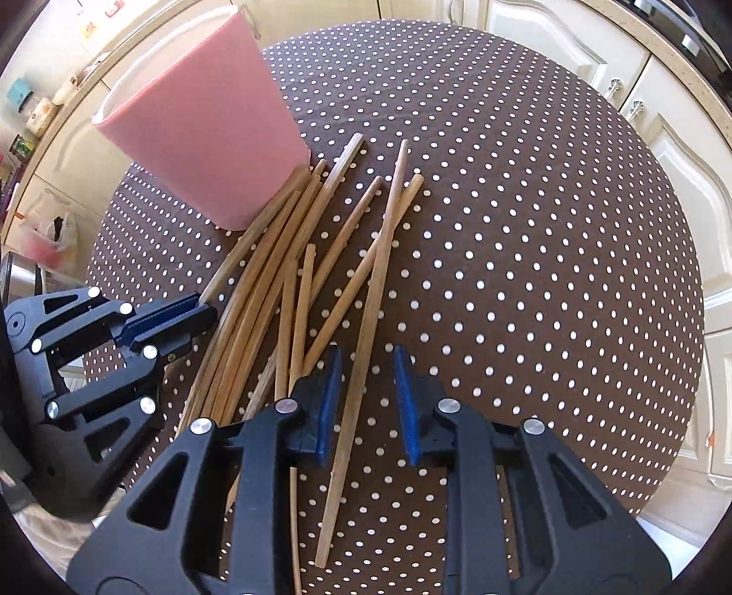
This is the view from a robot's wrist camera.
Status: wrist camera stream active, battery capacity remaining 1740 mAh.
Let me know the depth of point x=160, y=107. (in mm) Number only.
75

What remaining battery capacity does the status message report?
The status message reports a remaining battery capacity of 1740 mAh.

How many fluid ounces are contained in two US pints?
Two US pints contain 32 US fluid ounces.

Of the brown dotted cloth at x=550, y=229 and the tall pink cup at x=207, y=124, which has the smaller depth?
tall pink cup

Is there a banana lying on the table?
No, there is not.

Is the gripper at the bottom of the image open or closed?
Open.

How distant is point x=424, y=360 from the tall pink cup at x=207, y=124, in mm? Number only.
151

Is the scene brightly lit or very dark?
Brightly lit.

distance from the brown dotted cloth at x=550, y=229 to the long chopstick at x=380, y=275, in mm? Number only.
105

